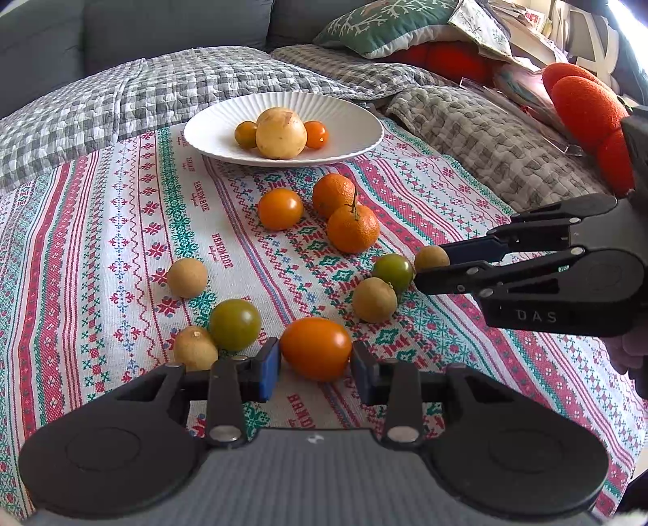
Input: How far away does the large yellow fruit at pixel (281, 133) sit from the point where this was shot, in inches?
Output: 10.4
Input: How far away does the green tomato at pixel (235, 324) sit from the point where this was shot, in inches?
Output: 6.1
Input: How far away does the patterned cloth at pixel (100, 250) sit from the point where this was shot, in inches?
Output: 7.7
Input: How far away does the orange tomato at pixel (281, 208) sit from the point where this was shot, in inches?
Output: 8.8
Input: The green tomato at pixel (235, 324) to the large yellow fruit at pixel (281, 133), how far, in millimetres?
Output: 195
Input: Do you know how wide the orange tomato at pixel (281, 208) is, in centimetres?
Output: 3.5
